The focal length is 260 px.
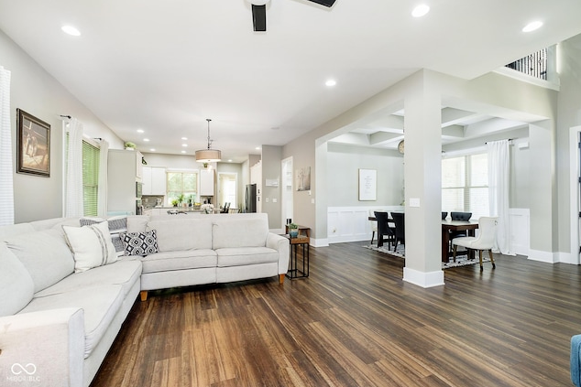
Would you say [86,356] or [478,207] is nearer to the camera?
[86,356]

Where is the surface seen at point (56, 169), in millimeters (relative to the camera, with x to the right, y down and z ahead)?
(-3271, -333, 3630)

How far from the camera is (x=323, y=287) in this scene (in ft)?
11.3

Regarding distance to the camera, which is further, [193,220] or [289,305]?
[193,220]

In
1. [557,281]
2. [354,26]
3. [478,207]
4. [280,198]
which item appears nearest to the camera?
[354,26]

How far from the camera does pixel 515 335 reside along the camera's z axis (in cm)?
220

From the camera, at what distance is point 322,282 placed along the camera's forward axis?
367cm

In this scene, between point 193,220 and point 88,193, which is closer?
point 193,220

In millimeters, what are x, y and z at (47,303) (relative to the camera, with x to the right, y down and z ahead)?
(-1632, 738, 1743)

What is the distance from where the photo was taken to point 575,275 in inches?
153

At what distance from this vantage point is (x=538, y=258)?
15.9 ft

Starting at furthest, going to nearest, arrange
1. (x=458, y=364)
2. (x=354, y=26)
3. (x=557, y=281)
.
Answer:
1. (x=557, y=281)
2. (x=354, y=26)
3. (x=458, y=364)

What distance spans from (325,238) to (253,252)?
3322 millimetres

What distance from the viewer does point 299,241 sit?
3.92m

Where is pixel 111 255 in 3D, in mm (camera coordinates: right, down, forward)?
(-1942, 676, 2814)

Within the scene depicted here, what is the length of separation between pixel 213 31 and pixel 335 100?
2.48 meters

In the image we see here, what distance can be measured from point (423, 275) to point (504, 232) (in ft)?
11.5

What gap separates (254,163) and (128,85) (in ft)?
21.0

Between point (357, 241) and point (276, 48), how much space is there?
552cm

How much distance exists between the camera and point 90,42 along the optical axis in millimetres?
2846

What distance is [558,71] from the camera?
15.7 ft

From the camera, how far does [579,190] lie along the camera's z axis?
14.8 feet

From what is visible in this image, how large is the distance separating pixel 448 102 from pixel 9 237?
5.22m
